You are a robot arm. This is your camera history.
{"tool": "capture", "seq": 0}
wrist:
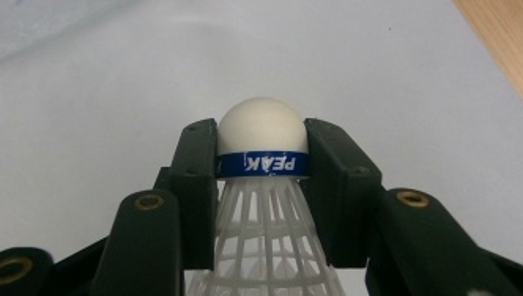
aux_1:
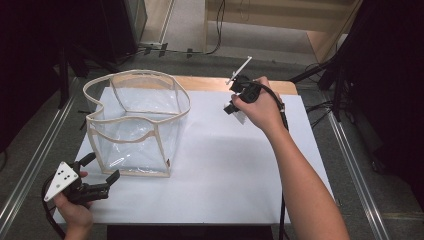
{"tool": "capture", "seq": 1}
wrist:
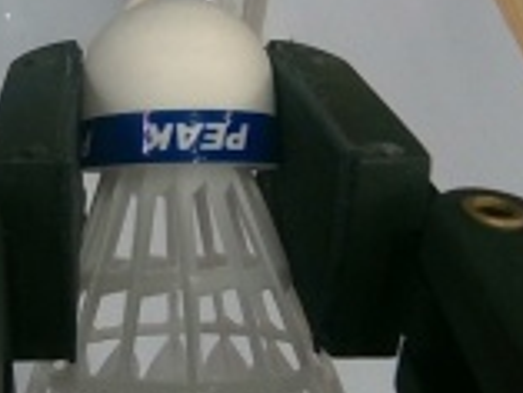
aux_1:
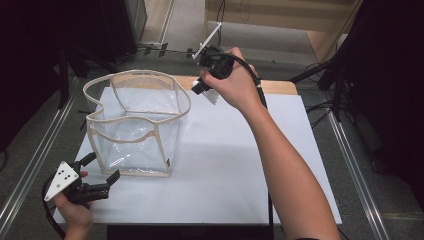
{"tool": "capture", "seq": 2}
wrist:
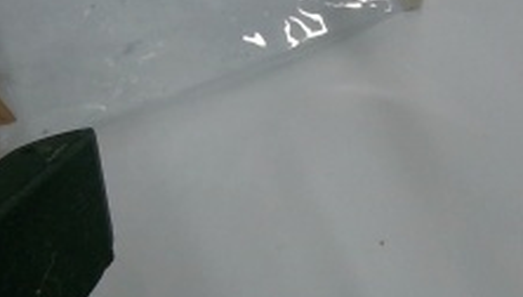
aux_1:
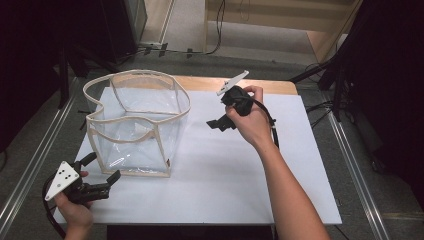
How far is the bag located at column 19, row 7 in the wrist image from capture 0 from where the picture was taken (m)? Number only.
0.244

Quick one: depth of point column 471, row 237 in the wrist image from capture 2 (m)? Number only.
0.235

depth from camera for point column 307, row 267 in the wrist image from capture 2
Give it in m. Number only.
0.239

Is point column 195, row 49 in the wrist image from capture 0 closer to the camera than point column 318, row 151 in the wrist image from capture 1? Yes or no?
no

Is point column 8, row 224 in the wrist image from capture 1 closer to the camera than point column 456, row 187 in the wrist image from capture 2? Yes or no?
yes

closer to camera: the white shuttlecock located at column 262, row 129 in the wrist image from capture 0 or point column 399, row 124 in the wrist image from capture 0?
white shuttlecock located at column 262, row 129 in the wrist image from capture 0

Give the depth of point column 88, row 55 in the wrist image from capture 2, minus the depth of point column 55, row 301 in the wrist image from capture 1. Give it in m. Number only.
0.209

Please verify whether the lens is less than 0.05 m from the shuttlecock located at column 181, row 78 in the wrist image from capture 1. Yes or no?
no

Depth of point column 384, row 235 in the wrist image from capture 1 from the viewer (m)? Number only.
0.089

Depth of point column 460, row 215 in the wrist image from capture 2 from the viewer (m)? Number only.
0.240

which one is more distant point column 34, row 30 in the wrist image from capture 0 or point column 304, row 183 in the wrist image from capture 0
point column 34, row 30 in the wrist image from capture 0

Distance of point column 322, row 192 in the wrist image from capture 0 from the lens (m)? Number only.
0.095

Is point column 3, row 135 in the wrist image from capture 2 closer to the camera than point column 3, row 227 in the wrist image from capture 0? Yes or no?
no

